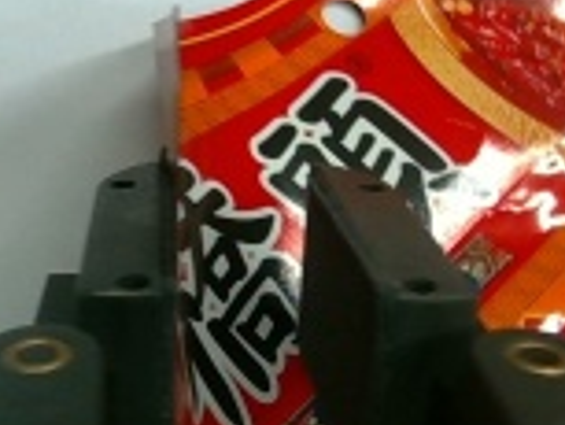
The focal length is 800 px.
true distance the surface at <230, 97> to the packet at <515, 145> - 0.046m.
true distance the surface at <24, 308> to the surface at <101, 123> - 0.031m.
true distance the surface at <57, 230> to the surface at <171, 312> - 0.033m.
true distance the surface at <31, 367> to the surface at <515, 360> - 0.044m.
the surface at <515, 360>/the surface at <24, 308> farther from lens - The surface at <24, 308>.
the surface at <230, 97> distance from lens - 0.123m.
